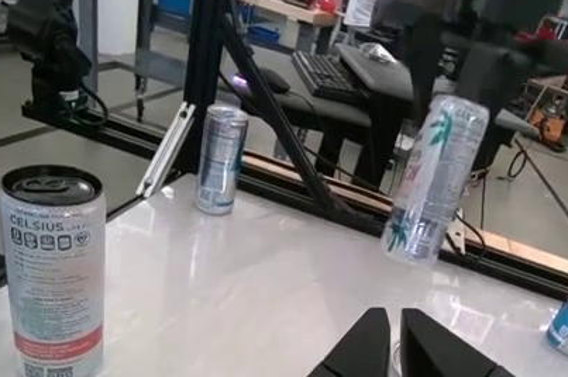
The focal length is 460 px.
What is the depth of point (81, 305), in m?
0.311
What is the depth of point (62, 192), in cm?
27.9
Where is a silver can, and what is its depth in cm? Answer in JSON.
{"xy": [226, 125], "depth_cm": 56.7}
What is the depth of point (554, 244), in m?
3.278
